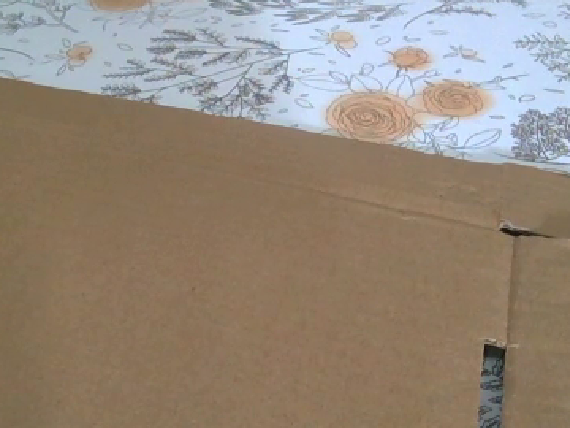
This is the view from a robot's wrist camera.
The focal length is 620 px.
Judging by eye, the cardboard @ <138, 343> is 18.9 centimetres from the camera.
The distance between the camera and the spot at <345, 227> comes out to 22.9 centimetres.
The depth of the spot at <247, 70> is 31.7 centimetres.
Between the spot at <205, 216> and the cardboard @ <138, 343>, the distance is 5.9 centimetres.
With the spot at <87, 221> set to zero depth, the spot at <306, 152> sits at 3.9 centimetres.
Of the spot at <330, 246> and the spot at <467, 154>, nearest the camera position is the spot at <330, 246>.
